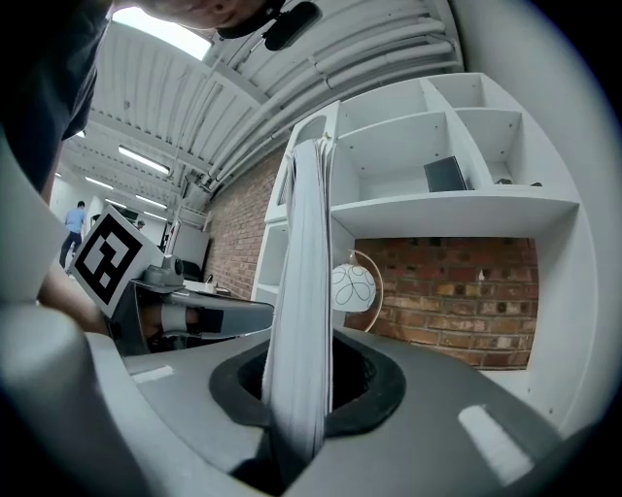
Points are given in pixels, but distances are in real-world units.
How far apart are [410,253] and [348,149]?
480 mm

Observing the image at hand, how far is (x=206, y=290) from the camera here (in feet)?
4.486

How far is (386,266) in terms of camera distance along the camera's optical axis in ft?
1.821

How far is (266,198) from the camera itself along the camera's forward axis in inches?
52.19

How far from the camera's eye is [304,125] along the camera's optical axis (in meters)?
0.641

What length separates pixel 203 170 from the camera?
2.339 m

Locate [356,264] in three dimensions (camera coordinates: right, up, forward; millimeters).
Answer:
(117, -35, 375)

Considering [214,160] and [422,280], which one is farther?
[214,160]

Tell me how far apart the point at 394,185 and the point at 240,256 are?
1.363 meters

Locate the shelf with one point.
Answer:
(437, 147)

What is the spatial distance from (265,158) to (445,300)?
7.154 feet

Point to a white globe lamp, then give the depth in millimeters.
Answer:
(352, 287), 317 millimeters

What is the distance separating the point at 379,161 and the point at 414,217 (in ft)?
1.123

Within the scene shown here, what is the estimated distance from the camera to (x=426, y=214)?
0.312 metres

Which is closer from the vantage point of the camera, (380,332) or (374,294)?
(374,294)

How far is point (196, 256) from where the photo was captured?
1.939 m

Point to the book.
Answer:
(302, 272)

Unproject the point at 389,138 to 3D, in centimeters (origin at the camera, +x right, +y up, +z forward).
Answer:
(27.8, 40.5, 41.4)

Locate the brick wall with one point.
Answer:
(458, 281)

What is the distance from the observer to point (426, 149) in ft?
1.309
